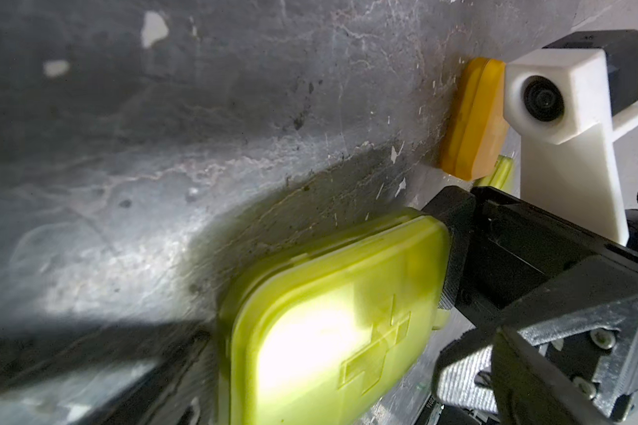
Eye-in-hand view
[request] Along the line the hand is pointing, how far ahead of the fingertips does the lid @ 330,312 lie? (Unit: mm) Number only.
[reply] 8
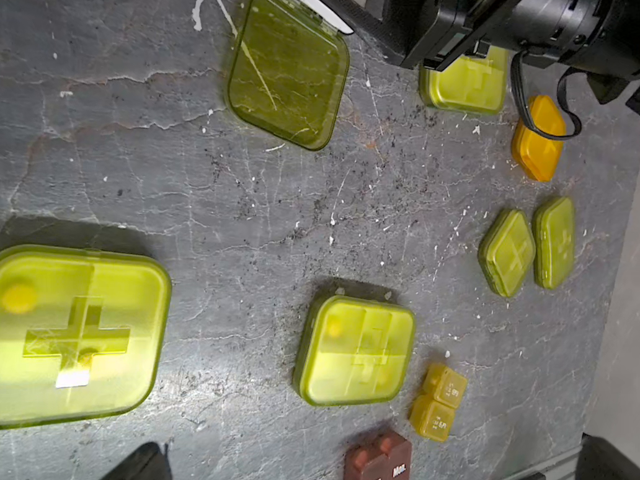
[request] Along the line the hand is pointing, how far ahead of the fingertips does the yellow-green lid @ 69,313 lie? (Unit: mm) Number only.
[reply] 79
